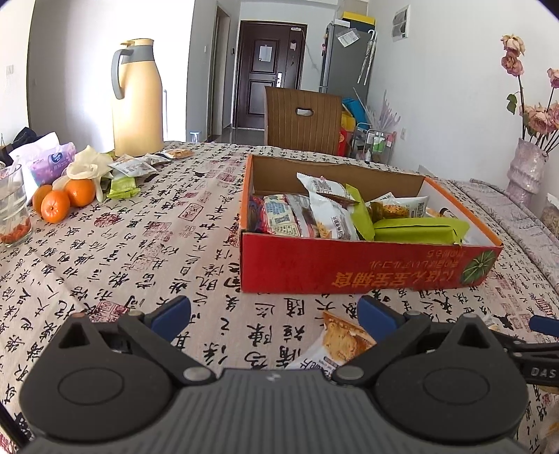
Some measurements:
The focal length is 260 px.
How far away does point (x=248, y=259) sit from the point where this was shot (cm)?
~21.7 centimetres
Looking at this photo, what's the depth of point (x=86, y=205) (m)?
~0.346 metres
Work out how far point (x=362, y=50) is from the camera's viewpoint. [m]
~2.297 metres
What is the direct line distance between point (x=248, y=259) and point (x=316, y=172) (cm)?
~23.9 centimetres
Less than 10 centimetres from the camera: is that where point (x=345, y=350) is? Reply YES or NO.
NO
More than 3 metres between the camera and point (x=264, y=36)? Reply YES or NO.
YES
